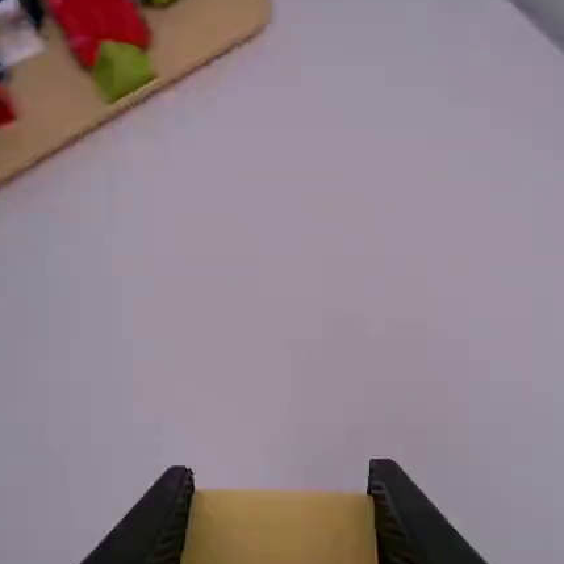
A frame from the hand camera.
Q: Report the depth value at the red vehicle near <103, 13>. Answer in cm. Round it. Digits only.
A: 39
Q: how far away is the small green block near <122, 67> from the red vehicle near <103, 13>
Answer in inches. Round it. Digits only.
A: 2
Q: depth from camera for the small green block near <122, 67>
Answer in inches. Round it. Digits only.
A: 15
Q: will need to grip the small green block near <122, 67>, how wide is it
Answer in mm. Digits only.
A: 44
